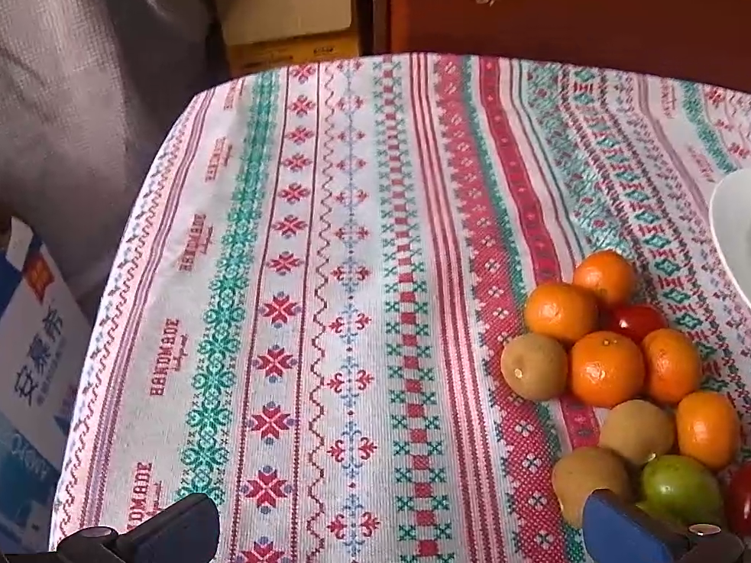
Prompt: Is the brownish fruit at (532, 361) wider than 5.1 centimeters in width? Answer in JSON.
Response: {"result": false}

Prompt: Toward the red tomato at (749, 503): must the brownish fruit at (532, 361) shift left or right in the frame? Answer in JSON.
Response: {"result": "right"}

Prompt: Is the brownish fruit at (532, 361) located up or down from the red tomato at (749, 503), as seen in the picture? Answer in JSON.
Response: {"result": "up"}

